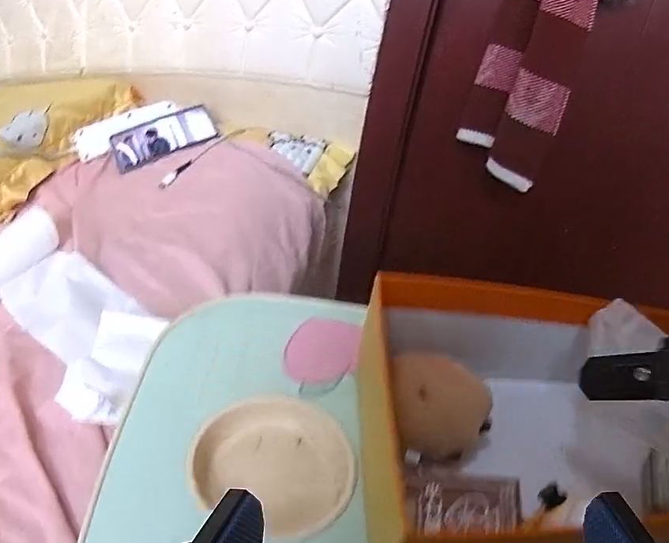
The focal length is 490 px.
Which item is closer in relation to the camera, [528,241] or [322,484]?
[322,484]

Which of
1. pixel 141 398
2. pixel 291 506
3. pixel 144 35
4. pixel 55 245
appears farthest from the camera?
pixel 144 35

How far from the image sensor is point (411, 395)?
0.218 meters

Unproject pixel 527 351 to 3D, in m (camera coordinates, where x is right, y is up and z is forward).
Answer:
(0.106, -0.043, 0.251)

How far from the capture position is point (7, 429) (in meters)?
0.295

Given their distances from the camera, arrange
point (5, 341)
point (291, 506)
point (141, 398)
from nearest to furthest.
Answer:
point (291, 506)
point (141, 398)
point (5, 341)

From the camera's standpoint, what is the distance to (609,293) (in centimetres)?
77.1

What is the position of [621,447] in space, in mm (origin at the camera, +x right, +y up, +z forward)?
(164, -97, 231)

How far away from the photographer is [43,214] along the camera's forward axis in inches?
18.66

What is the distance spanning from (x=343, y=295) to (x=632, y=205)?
53.4cm

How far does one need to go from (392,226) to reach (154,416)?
63.6 centimetres

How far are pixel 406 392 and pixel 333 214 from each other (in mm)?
613

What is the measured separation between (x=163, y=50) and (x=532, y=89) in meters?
0.580

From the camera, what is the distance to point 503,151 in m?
0.613

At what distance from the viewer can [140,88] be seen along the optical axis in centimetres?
77.4

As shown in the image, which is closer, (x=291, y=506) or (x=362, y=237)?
(x=291, y=506)

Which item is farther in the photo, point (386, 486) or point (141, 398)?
point (141, 398)

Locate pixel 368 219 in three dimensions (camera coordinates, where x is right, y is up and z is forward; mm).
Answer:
(55, 88, 809)

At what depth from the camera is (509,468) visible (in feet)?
0.710

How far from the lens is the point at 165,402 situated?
233 mm

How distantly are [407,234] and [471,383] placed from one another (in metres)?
0.609

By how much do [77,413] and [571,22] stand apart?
645 mm

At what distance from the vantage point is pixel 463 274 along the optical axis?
82.8 centimetres
